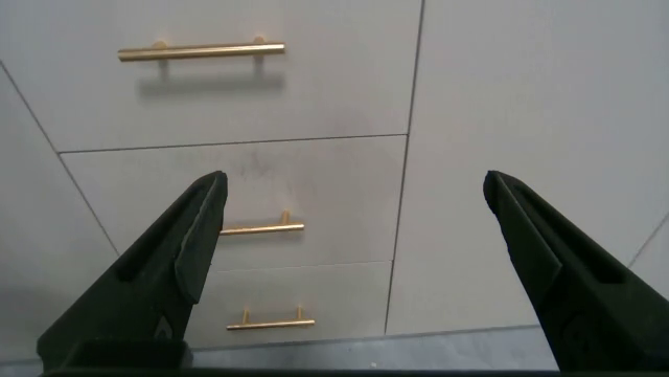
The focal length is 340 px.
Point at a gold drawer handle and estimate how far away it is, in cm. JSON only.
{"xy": [159, 52], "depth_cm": 31.6}
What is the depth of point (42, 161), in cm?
40.3
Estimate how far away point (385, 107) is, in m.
0.399
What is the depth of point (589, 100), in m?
0.415
